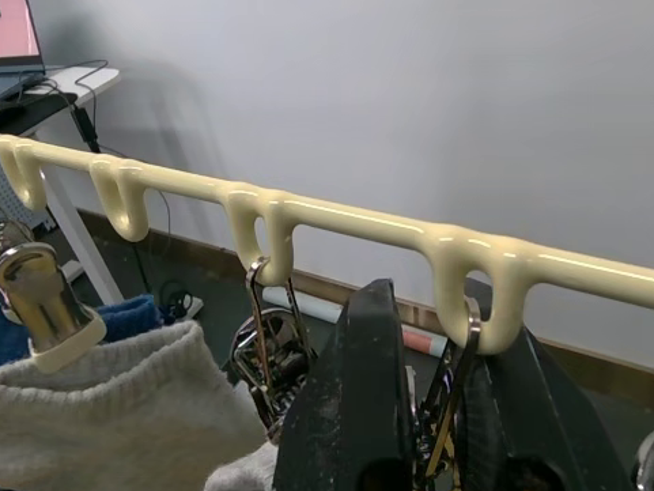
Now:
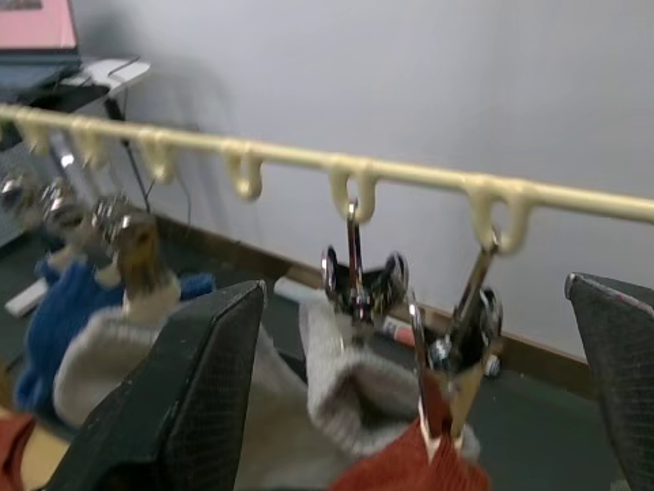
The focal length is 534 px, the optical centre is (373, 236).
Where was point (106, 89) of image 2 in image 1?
[73, 97]
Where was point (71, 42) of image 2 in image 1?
[33, 51]
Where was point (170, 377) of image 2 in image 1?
on the gripper
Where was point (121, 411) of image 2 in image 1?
on the gripper
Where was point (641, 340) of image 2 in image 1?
on the gripper
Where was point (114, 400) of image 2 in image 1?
on the gripper
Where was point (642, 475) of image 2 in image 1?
on the gripper
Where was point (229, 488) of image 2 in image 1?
on the gripper
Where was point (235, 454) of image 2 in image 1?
on the gripper
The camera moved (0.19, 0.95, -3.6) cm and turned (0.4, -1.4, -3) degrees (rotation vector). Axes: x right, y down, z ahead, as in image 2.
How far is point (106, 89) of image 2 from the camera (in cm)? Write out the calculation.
In image 1: (73, 97)
Lens distortion: small
Corrected for the turn = (73, 97) rotated by (-0.4, 1.4, 3) degrees = (98, 88)
Disparity in x = 98 - 106 = -8 px, too small to triangulate
Estimated depth ≈ 99.4 cm
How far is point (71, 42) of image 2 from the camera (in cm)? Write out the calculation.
In image 1: (33, 51)
Lens distortion: too large to triangulate
Estimated depth ≈ 109.0 cm
